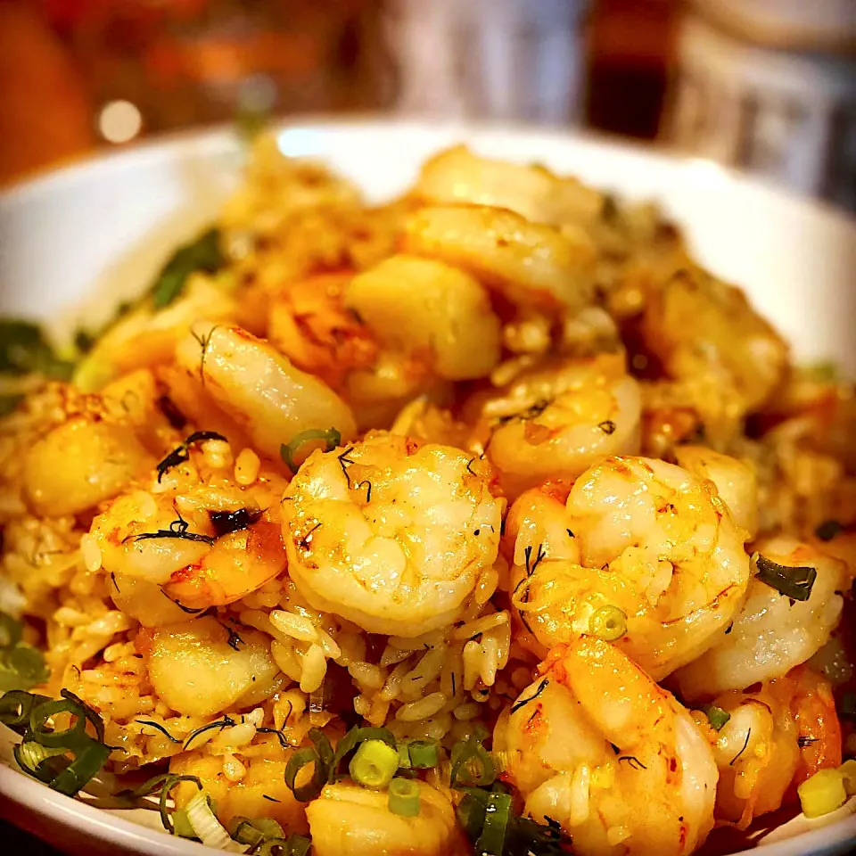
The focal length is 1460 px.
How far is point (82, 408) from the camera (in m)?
0.29
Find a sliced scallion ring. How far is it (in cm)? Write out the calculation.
Location: (357, 740)
Edge pixels: (333, 759), (388, 728)
Span in the image = sqrt((388 - 333)^2 + (759 - 728)^2) = 63 px
Real span ≈ 1.1 cm
Depth = focal length * real span / span in the image = 1460 * 1.1 / 63 = 25.5 cm
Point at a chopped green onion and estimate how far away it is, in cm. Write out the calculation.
Location: (81, 769)
Edge pixels: (54, 790), (104, 745)
Span in the image = sqrt((104 - 54)^2 + (790 - 745)^2) = 67 px
Real span ≈ 1.1 cm
Depth = focal length * real span / span in the image = 1460 * 1.1 / 67 = 24.0 cm
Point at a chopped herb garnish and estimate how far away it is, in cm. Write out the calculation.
Location: (172, 532)
Edge pixels: (122, 539), (211, 536)
Span in the image = sqrt((211 - 122)^2 + (539 - 536)^2) = 89 px
Real span ≈ 1.5 cm
Depth = focal length * real span / span in the image = 1460 * 1.5 / 89 = 24.6 cm
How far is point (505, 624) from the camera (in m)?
0.25
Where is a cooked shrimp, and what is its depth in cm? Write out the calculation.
Location: (637, 564)
Edge pixels: (514, 589), (741, 543)
Span in the image = sqrt((741 - 514)^2 + (589 - 543)^2) = 232 px
Real span ≈ 3.9 cm
Depth = focal length * real span / span in the image = 1460 * 3.9 / 232 = 24.5 cm
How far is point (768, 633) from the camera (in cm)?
25.5
